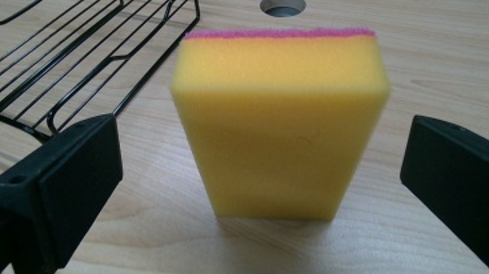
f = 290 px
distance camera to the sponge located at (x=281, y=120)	10 centimetres
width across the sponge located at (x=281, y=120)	7 centimetres
